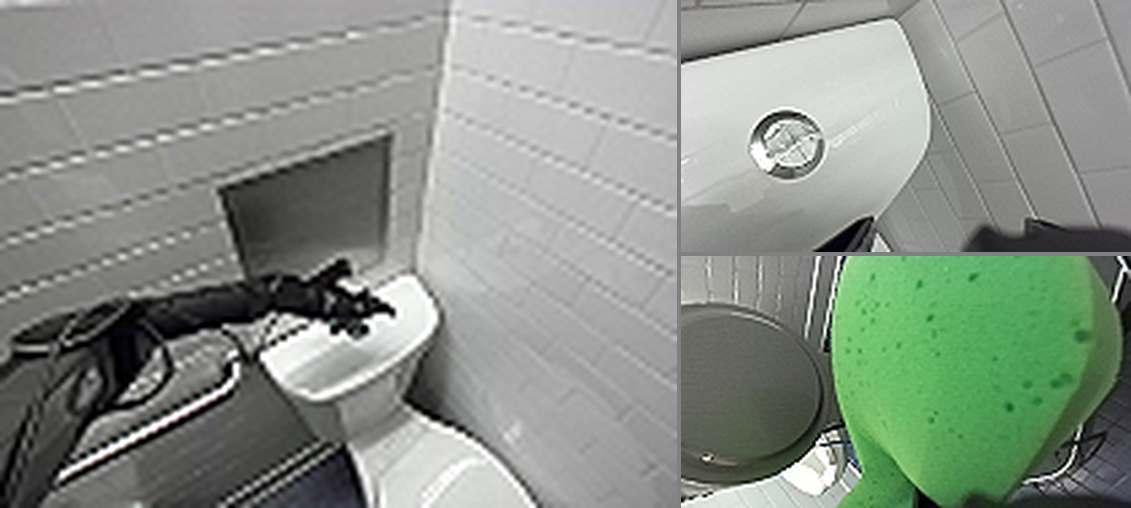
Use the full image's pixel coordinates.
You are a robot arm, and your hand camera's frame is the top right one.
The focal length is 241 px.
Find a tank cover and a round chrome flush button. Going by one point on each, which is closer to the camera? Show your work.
Tank cover: pixel (848, 81), depth ~ 26.4 cm
Round chrome flush button: pixel (786, 143), depth ~ 20.9 cm
Compare the depths: 20.9 < 26.4
Closer: round chrome flush button
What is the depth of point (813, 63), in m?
0.244
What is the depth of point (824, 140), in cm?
22.9
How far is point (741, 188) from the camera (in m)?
0.179
